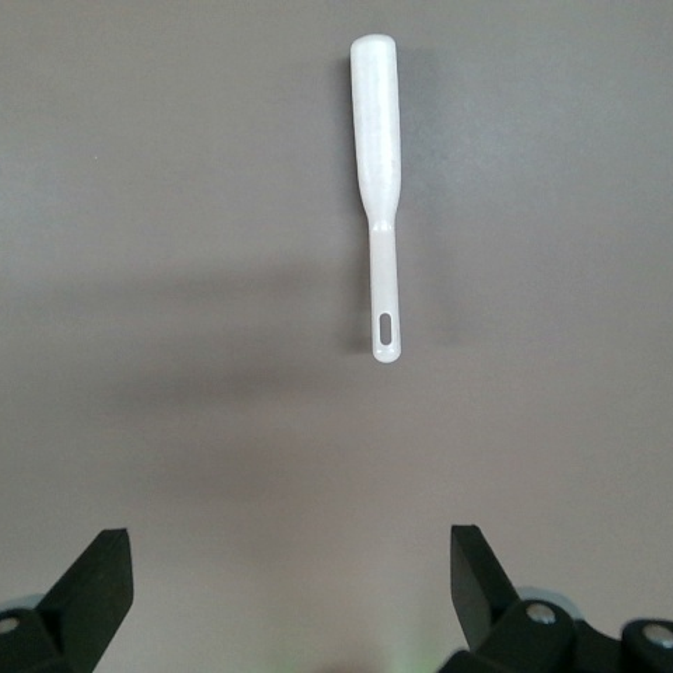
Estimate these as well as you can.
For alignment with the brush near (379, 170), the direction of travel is right.
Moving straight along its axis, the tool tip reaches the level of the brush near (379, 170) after 13.1 inches.
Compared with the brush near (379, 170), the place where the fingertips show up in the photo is lower.
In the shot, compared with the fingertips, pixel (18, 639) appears lower.
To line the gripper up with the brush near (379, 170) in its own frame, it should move 2.3 inches right and 6.7 inches up.
